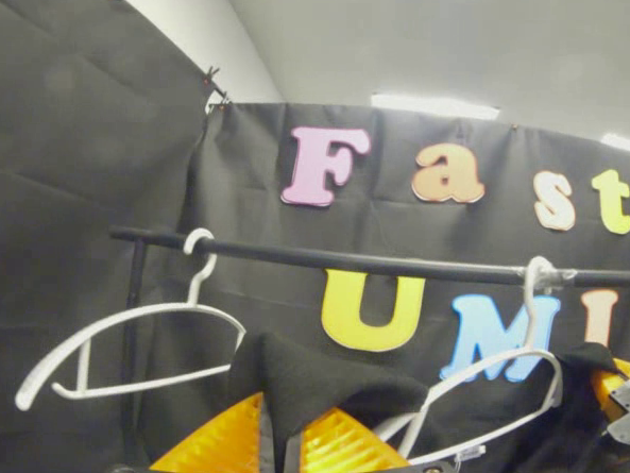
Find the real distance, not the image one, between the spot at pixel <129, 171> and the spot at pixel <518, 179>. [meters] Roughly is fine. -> roughly 1.28 m
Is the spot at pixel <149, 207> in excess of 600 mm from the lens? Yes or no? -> yes
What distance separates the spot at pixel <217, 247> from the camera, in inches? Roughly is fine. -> roughly 14 in
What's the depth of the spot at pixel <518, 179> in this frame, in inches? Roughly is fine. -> roughly 39 in
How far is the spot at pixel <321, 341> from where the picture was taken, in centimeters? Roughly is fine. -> roughly 97 cm
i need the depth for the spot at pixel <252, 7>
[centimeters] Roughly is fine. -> roughly 204 cm
